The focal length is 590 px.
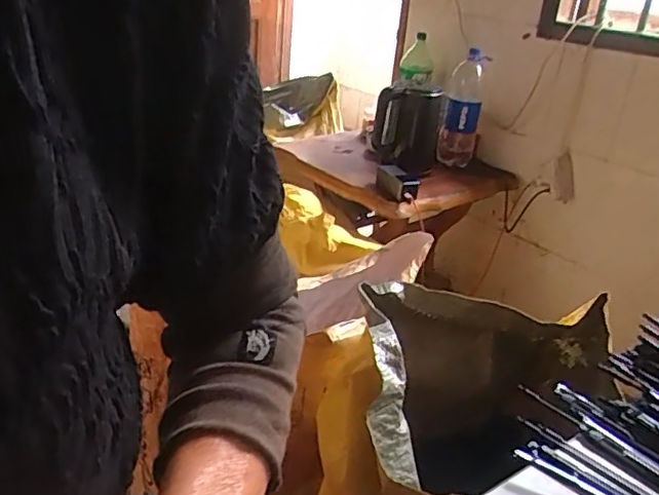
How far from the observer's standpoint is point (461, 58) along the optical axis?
4.969 ft

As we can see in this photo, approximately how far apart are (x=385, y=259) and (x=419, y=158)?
685 mm

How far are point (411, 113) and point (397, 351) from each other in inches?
40.06

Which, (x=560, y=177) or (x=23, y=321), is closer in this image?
(x=23, y=321)

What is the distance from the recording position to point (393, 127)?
1.468 metres

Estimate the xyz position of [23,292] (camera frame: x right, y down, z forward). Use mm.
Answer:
(-78, 11, 151)

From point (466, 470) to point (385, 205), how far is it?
777 mm

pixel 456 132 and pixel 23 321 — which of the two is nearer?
pixel 23 321

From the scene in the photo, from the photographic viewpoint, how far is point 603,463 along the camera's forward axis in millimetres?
351

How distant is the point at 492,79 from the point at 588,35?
27.4 centimetres

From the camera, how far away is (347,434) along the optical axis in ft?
1.735

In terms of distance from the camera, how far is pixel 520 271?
168.2 cm

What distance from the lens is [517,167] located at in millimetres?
1545

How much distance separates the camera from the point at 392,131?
1465 mm

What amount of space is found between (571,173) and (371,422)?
1115 mm

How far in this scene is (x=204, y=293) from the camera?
25.5 centimetres

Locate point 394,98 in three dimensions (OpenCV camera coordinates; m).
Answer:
(0.151, -0.347, 1.379)

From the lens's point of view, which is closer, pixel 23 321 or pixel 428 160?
pixel 23 321

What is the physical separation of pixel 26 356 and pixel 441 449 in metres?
0.596

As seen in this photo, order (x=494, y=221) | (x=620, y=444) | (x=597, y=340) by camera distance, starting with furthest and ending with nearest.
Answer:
(x=494, y=221)
(x=597, y=340)
(x=620, y=444)

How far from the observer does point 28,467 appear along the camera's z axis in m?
0.160

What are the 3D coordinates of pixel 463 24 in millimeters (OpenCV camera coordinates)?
(335, -558, 1484)

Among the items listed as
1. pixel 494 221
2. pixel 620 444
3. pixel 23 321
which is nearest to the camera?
pixel 23 321
